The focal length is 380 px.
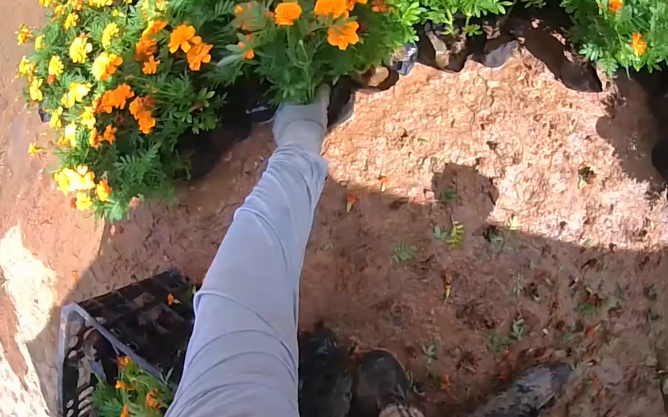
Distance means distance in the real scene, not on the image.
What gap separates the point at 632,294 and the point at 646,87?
0.388m

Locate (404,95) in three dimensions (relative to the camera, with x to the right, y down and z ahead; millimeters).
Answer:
(111, -185, 584)

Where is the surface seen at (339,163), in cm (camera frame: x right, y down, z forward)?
(0.8, -7.3, 60.3)

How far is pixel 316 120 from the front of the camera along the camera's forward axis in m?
0.476

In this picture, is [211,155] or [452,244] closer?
[452,244]

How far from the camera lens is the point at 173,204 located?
26.49 inches

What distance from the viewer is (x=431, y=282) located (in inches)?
22.80

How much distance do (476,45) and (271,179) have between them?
36.3 centimetres

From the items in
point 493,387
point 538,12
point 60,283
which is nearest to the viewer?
point 538,12

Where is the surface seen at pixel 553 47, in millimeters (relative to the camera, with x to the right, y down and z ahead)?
(364, -289, 520)

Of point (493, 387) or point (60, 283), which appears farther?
point (60, 283)

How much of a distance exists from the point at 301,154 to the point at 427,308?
0.333m

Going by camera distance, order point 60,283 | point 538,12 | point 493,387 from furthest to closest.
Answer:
point 60,283 → point 493,387 → point 538,12

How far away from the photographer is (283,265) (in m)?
0.332

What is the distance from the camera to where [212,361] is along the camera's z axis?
0.764 ft

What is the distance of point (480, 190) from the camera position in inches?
21.97

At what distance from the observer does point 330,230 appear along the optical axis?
2.011 feet

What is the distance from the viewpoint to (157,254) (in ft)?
2.262

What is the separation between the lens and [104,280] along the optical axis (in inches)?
29.38

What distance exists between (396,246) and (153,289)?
424 millimetres

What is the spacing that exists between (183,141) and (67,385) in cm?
48.0

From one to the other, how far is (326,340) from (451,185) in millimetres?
324
